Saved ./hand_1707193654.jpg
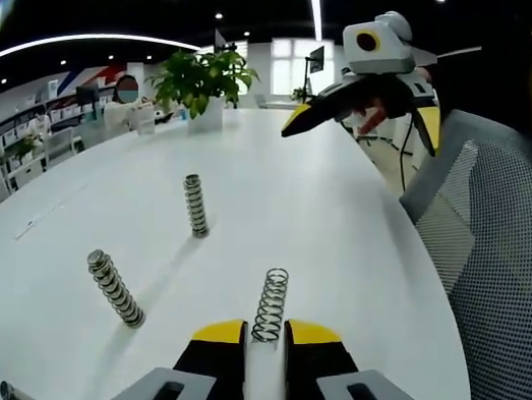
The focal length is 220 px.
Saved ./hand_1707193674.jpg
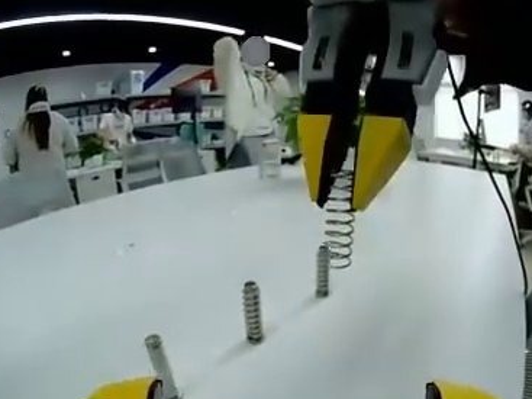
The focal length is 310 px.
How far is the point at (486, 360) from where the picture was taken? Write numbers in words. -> One hundred eighty-eight millimetres
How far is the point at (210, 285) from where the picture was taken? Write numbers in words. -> Three hundred sixty-six millimetres
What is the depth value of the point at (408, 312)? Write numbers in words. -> Two hundred seventy-eight millimetres
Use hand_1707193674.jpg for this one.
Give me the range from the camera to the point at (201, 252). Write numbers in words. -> Four hundred seventy-three millimetres
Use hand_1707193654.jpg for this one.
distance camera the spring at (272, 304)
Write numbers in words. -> One hundred thirty millimetres
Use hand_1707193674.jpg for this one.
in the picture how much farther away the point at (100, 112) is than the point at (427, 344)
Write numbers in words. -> Four thousand five hundred fifty-seven millimetres
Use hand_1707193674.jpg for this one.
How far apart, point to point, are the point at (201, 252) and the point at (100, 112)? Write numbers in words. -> Five thousand four hundred forty-two millimetres
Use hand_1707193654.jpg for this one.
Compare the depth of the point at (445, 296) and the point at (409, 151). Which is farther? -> The point at (409, 151)
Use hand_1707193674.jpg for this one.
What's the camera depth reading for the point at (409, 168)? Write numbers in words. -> One thousand four hundred thirty-seven millimetres
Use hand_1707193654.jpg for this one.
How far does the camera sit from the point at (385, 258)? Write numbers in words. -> One hundred sixty-six millimetres
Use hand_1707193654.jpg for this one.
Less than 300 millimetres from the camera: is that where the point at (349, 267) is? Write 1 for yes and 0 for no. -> 1
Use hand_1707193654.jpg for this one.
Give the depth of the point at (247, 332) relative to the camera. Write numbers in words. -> One hundred eight millimetres
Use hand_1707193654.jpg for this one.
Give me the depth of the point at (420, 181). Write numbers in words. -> Two hundred forty-seven millimetres
